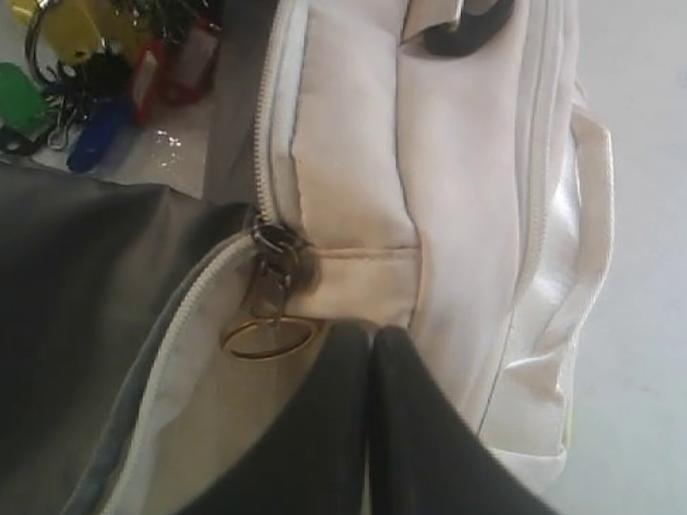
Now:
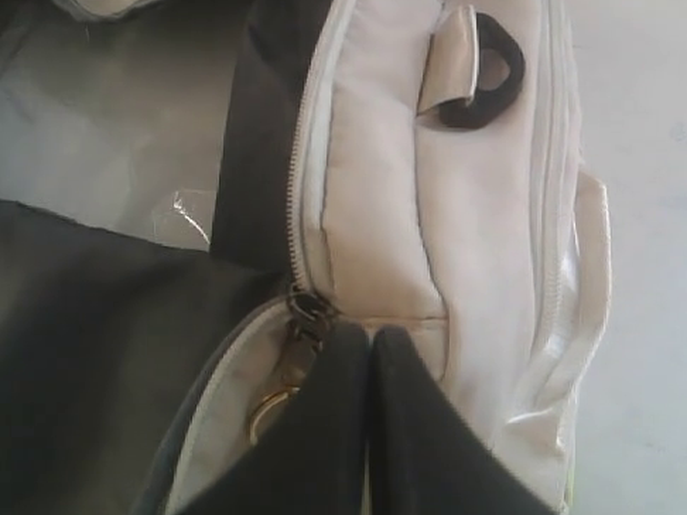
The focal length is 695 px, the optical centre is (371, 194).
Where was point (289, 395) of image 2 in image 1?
[258, 327]
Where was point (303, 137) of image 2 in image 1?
[273, 61]
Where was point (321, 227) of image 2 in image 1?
[290, 154]
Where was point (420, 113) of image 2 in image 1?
[404, 41]
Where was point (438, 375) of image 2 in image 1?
[410, 308]
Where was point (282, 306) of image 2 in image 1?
[247, 239]
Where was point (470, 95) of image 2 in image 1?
[455, 19]
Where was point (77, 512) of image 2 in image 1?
[52, 450]
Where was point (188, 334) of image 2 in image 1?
[162, 271]
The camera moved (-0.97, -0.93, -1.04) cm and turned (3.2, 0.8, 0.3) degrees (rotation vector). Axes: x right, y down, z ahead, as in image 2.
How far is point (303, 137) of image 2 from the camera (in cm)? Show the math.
Match in image 1: (273, 61)
Lens distortion: small
Without the rotation = (273, 61) rotated by (-3.2, -0.8, -0.3) degrees = (263, 101)
Disparity in x = 263 − 303 = -40 px
Pixels from centre = 263 − 371 = -108 px
Depth = (focal length × move right − pixels from centre × move ahead) / disparity = (695 × (-0.97) − (-108) × (-1.04)) / (-40) = (-674.15 − 112.32) / (-40) = -786.47 / (-40) = 19.7 cm
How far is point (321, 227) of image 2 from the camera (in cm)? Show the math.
Match in image 1: (290, 154)
Lens distortion: small
Without the rotation = (290, 154) rotated by (-3.2, -0.8, -0.3) degrees = (280, 193)
Disparity in x = 280 − 321 = -41 px
Pixels from centre = 280 − 371 = -91 px
Depth = (focal length × move right − pixels from centre × move ahead) / disparity = (695 × (-0.97) − (-91) × (-1.04)) / (-41) = (-674.15 − 94.64) / (-41) = -768.79 / (-41) = 18.8 cm
